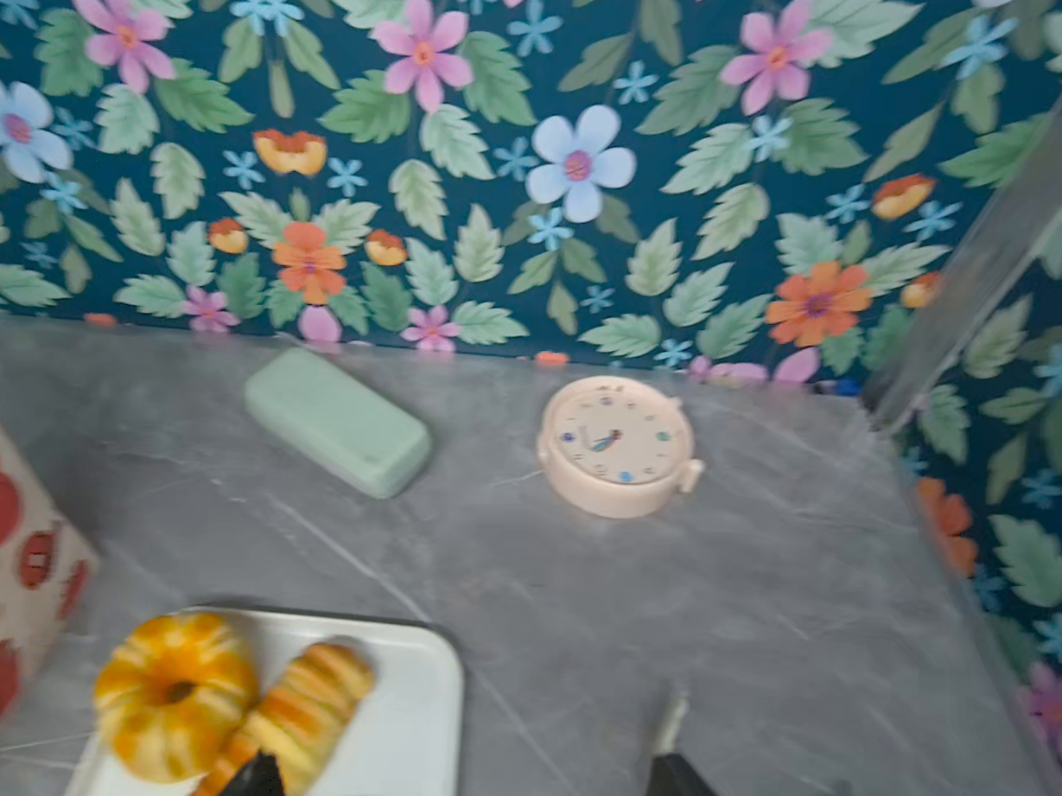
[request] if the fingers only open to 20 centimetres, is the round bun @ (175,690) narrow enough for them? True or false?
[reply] true
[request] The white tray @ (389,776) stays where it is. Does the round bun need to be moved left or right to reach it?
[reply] right
